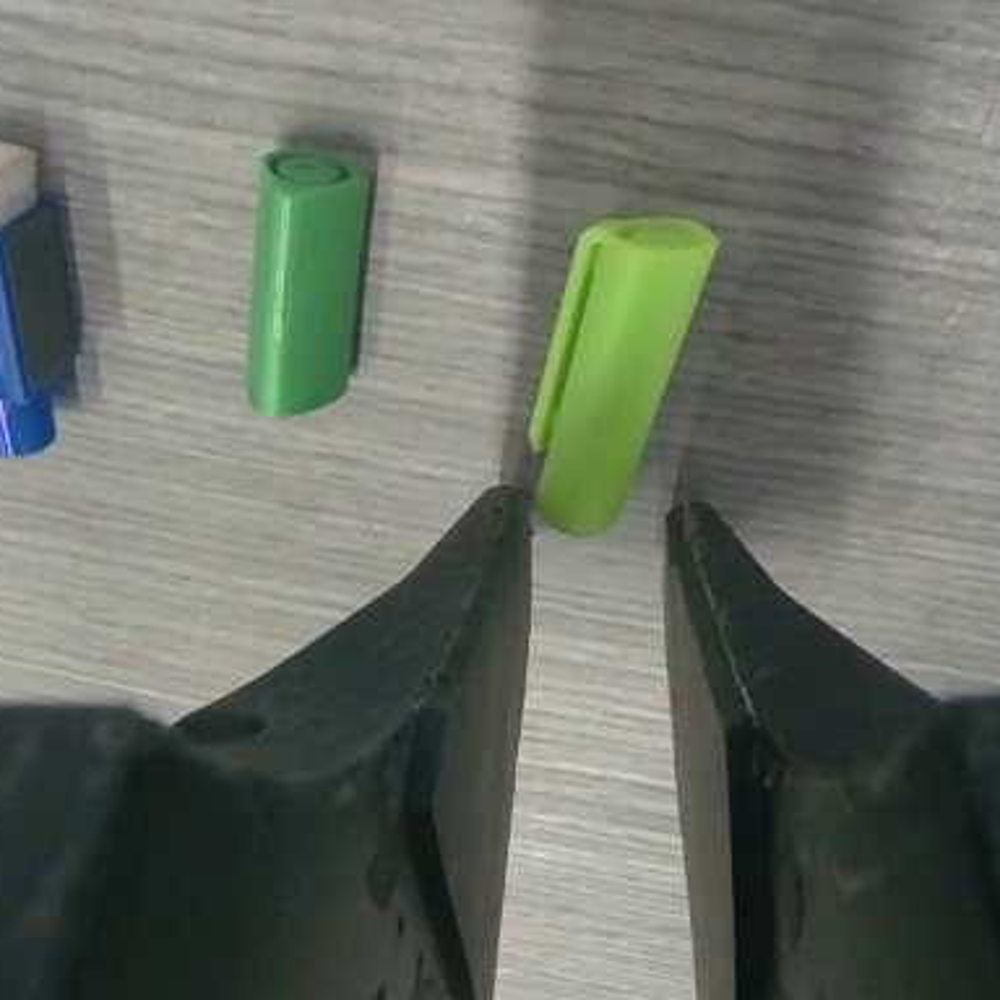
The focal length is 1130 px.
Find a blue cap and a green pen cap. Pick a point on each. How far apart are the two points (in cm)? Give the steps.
Blue cap: pixel (16, 420), depth ≈ 14.3 cm
Green pen cap: pixel (639, 272), depth ≈ 12.0 cm
Offset in the image plane ≈ 8.0 cm
Depth offset = 14.3 - 12.0 = 2.3 cm
Distance = sqrt(offset in the image plane^2 + depth offset^2) = sqrt(8.0^2 + 2.3^2) = 8.3 cm
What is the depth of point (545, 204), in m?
0.129
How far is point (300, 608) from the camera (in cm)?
16.7
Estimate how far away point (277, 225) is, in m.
0.122
